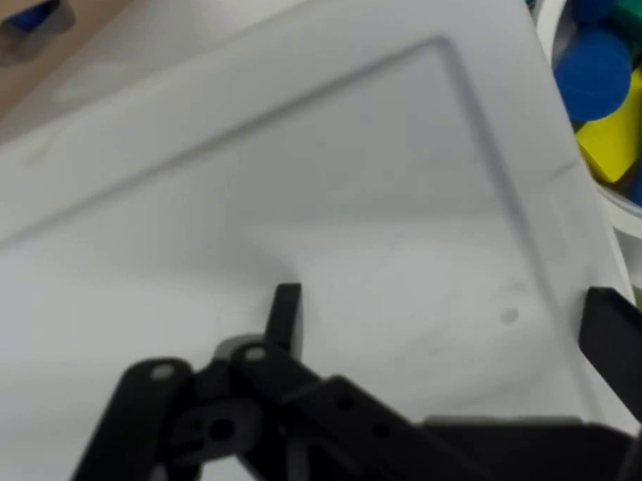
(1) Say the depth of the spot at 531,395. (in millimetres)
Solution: 170
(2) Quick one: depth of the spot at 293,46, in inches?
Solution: 5.1
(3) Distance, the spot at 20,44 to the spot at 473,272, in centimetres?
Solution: 20.3
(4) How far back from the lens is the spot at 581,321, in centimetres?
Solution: 15.6
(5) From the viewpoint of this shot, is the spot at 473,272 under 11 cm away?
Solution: No
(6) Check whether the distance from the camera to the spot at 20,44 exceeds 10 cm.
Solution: Yes
